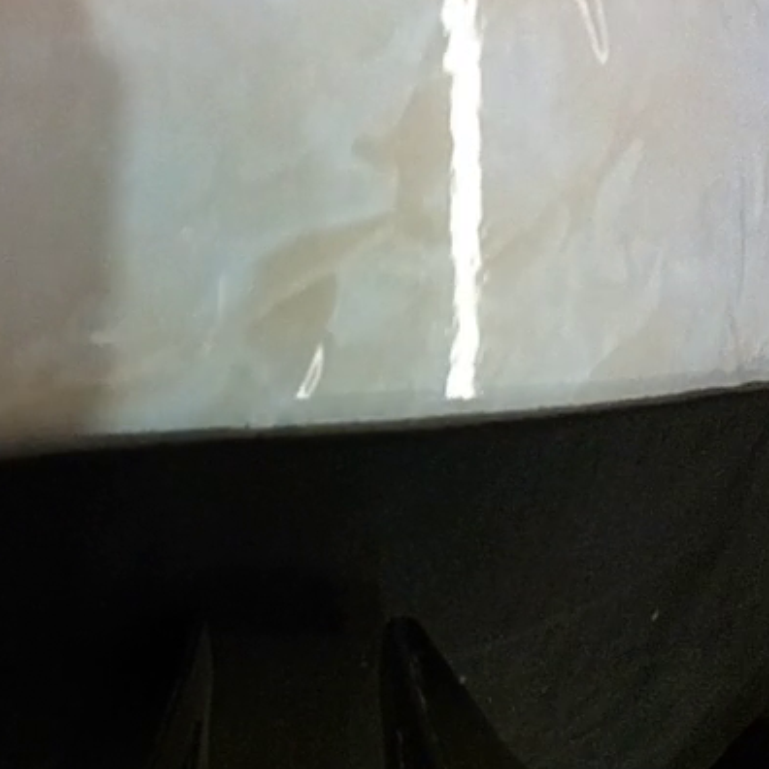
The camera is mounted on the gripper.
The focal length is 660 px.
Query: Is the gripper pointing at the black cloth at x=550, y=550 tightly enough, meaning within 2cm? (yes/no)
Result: No.
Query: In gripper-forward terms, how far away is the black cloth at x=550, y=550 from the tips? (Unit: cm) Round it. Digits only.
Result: 3
